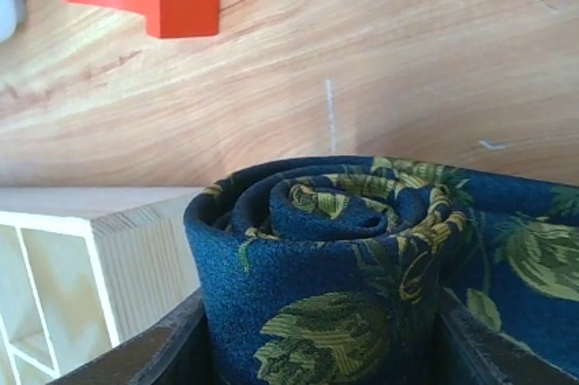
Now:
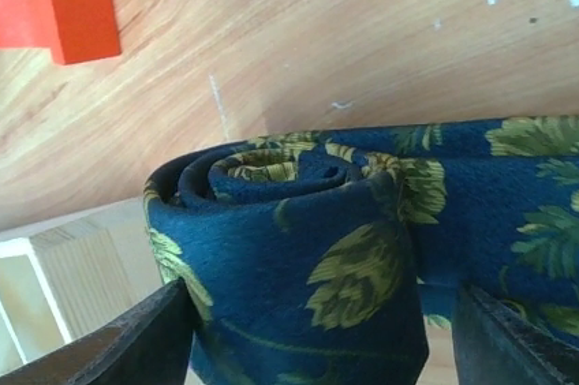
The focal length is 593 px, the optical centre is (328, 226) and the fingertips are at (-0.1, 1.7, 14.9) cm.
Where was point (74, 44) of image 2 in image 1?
[172, 17]
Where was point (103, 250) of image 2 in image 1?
[162, 242]
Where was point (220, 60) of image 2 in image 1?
[345, 66]
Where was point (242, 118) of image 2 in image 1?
[356, 133]
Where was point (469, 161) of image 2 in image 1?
out of view
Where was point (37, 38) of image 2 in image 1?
[125, 1]
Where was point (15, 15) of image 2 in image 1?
out of view
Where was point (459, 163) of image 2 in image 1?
out of view
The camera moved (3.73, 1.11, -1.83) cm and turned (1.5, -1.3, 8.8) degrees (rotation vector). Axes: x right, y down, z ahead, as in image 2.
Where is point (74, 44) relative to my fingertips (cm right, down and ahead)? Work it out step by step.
Match in image 1: (172, 17)
Lens distortion: small
Corrected for the turn = (172, 17) rotated by (-1.5, 1.3, -8.8) degrees = (159, 60)
Shift in x = 159 - 74 = 85 px
Pixels from centre = 159 - 328 = -169 px
Depth = (focal length * move right - pixels from centre * move ahead) / shift = (593 * 3.73 - (-169) * (-1.83)) / 85 = (2211.89 - 309.27) / 85 = 1902.62 / 85 = 22.4 cm
Right of the camera ≈ -9.7 cm
Down from the camera ≈ -7.0 cm
Offset = (right, down, depth) - fingertips = (-9.7, -7.0, 22.4) - (-0.1, 1.7, 14.9) = (-9.6, -8.7, 7.5) cm
Between the fingers? no
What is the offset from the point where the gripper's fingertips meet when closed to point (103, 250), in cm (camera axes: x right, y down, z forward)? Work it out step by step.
Match in image 1: (162, 242)
Lens distortion: small
Corrected for the turn = (162, 242) rotated by (-1.5, 1.3, -8.8) degrees = (182, 281)
Shift in x = 182 - 103 = 79 px
Pixels from centre = 182 - 328 = -146 px
Depth = (focal length * move right - pixels from centre * move ahead) / shift = (593 * 3.73 - (-146) * (-1.83)) / 79 = (2211.89 - 267.18) / 79 = 1944.71 / 79 = 24.6 cm
Right of the camera = (x - centre x) * depth / focal length = (103 - 328) * 24.6 / 593 = -9.3 cm
Down from the camera = (y - centre y) * depth / focal length = (250 - 226) * 24.6 / 593 = 1.0 cm
Offset = (right, down, depth) - fingertips = (-9.3, 1.0, 24.6) - (-0.1, 1.7, 14.9) = (-9.2, -0.7, 9.7) cm
Between the fingers? no
